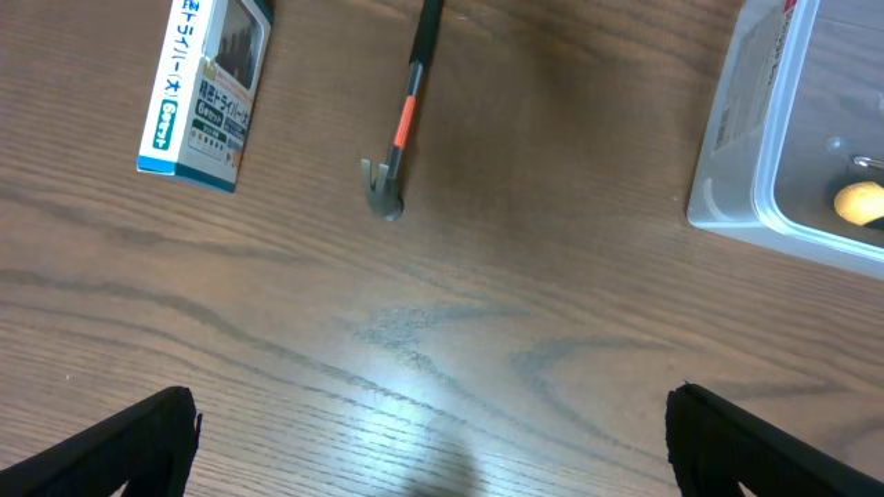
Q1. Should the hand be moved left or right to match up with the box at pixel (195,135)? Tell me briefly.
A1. Left, judging by the image.

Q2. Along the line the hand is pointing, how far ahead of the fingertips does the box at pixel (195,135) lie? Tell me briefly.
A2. Close to 18.4 cm.

